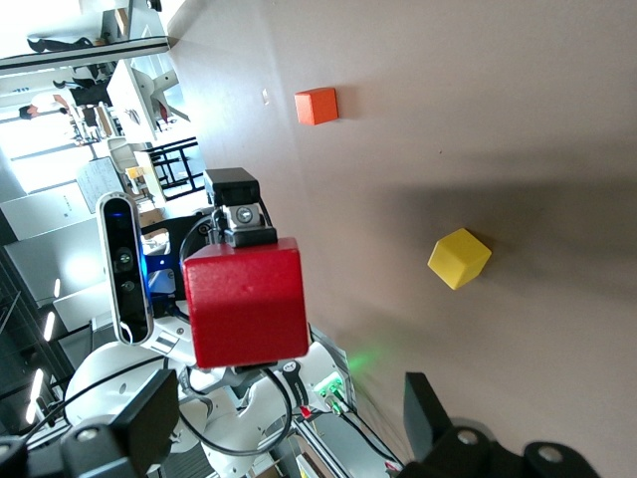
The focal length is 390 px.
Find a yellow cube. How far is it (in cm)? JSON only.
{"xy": [458, 258], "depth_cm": 44.8}
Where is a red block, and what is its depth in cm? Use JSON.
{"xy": [246, 302], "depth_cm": 16.3}
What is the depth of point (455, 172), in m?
0.468
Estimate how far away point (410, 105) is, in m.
0.488
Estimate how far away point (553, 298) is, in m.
0.416
